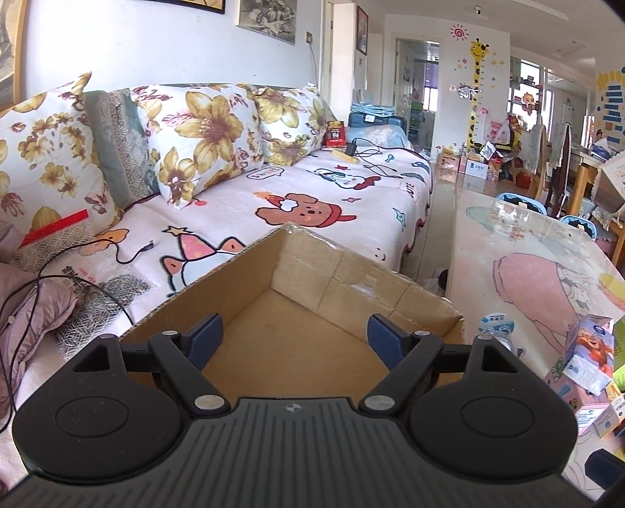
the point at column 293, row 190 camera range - 91.9cm
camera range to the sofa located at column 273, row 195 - 85.0cm
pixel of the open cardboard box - column 351, row 274
